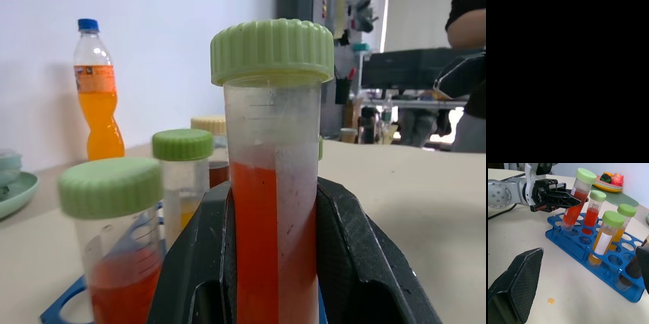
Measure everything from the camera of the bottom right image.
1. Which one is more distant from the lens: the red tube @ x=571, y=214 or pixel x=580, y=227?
pixel x=580, y=227
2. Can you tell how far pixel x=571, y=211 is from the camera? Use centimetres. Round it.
24
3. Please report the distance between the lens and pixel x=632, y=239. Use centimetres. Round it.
30
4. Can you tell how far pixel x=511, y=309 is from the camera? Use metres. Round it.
0.06
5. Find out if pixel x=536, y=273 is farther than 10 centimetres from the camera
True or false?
False
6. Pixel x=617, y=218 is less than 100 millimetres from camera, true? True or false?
False
